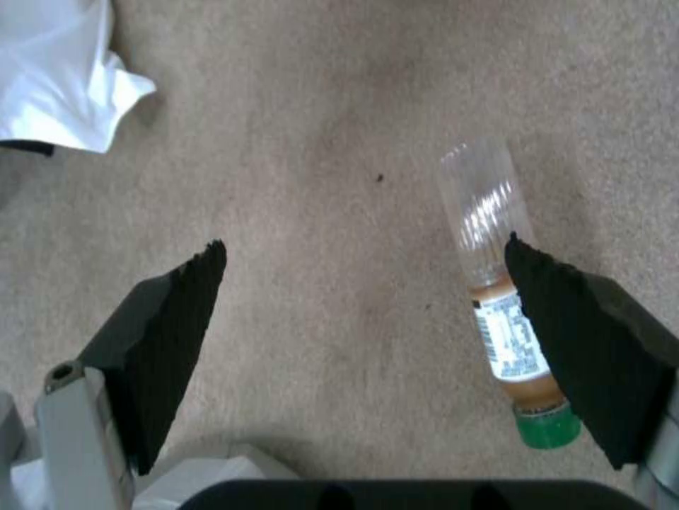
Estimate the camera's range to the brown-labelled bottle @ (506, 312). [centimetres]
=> 23.7
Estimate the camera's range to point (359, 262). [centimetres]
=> 33.3
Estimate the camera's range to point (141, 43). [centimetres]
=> 42.9
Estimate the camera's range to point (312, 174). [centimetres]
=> 34.8
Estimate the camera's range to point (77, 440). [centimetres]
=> 6.0
